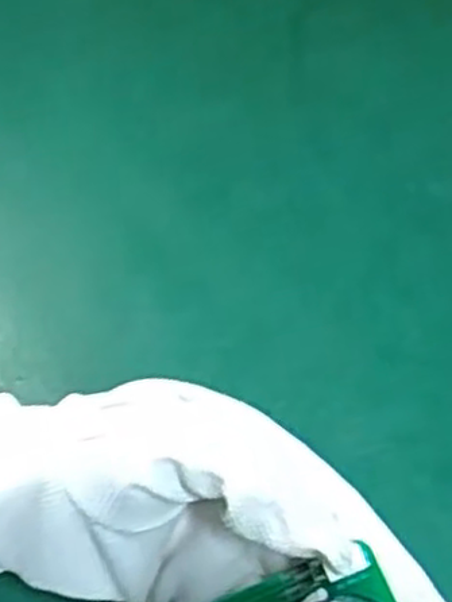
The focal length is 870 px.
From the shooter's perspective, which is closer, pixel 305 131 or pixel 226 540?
pixel 226 540

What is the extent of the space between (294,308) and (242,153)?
0.092 metres

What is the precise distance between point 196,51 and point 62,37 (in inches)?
3.08

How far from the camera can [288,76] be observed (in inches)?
18.33

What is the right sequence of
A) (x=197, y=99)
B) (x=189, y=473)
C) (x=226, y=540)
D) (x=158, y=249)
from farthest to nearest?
1. (x=197, y=99)
2. (x=158, y=249)
3. (x=226, y=540)
4. (x=189, y=473)

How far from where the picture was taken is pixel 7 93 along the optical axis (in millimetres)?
457

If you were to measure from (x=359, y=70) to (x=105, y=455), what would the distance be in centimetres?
29.5

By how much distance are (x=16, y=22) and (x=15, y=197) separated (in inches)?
4.99

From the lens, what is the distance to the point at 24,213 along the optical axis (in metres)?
0.423

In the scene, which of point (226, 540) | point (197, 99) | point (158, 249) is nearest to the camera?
point (226, 540)

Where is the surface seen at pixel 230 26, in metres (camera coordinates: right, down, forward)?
(0.003, -0.157, 0.484)

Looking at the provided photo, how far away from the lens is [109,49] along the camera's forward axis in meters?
0.474

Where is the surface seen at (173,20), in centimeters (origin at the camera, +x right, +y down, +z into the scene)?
(-3.0, -16.2, 48.8)

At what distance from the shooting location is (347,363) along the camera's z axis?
1.271 ft

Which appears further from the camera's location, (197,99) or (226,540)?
(197,99)

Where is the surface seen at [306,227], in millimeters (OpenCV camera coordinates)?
(39, -36, 423)

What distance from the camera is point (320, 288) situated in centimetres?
40.7

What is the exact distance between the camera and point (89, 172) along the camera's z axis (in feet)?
1.431

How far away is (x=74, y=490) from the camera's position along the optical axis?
0.850 feet

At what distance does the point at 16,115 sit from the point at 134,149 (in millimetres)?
68

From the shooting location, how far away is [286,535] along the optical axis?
0.254m

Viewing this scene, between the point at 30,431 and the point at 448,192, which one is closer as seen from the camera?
the point at 30,431
